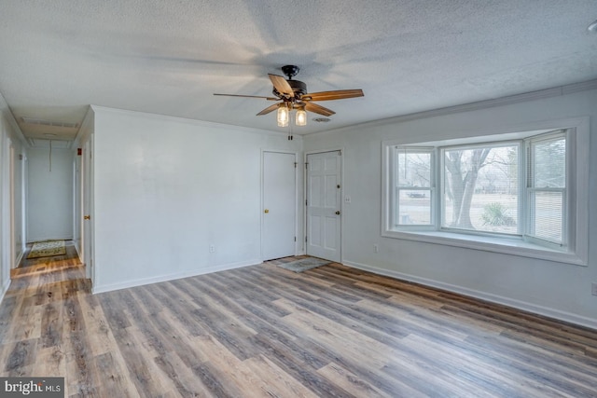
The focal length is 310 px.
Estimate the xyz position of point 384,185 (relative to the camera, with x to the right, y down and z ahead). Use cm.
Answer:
(135, -22, 486)

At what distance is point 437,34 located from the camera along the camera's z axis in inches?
84.2

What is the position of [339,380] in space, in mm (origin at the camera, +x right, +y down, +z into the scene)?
(287, 1288, 2203)

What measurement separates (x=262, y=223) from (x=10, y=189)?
3.78 meters

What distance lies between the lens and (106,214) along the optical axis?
409cm

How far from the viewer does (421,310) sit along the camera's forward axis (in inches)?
136

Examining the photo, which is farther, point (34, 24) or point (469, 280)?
point (469, 280)

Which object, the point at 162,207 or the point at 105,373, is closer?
the point at 105,373

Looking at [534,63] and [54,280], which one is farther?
[54,280]

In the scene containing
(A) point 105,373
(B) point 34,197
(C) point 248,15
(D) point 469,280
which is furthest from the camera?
(B) point 34,197

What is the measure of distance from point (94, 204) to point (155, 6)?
10.0 feet

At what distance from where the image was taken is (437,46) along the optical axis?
7.62ft

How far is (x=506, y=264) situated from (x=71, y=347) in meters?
4.51

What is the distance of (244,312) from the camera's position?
11.2 ft

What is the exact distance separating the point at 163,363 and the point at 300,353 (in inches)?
42.2

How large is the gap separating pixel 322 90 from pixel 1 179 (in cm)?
405

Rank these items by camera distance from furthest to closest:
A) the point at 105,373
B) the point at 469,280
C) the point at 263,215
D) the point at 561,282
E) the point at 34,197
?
the point at 34,197
the point at 263,215
the point at 469,280
the point at 561,282
the point at 105,373

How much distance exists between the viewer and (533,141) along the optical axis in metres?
3.80

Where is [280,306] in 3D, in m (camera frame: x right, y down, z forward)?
(-0.21, 1.24, 3.60)

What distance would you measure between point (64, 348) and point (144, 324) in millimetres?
640

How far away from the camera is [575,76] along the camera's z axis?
2.91 metres

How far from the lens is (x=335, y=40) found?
2213 millimetres

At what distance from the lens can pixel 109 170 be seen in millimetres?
4094
